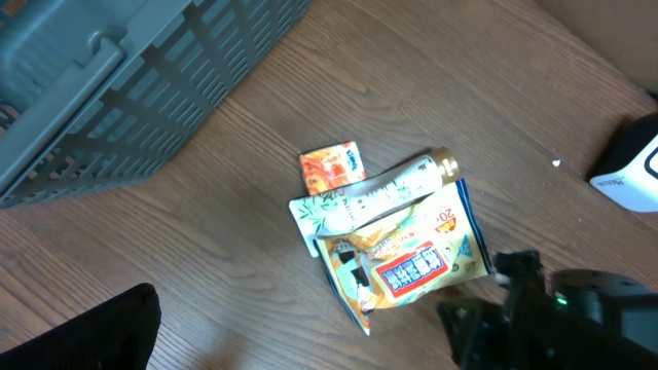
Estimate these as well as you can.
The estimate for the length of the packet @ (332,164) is 7.3 centimetres.
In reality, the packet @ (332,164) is 5.0 centimetres wide.
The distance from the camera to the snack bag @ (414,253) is 42.0 centimetres.
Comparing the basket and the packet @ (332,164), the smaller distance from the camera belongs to the basket.
